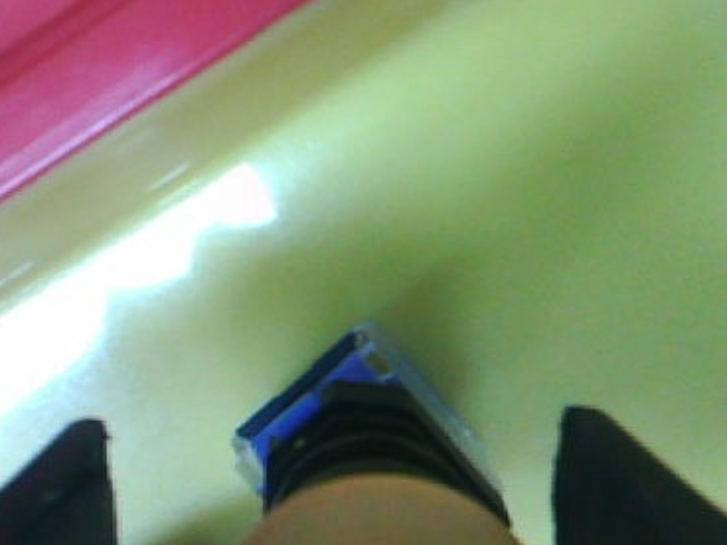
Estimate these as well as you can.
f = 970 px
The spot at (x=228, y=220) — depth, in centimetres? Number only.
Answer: 17.5
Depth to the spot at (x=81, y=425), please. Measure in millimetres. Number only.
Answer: 109
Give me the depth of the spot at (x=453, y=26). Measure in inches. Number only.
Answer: 6.7
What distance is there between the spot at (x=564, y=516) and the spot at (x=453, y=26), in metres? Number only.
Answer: 0.090
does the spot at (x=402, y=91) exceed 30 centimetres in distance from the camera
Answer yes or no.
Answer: No
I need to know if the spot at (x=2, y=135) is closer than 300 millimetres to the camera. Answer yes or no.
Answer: Yes
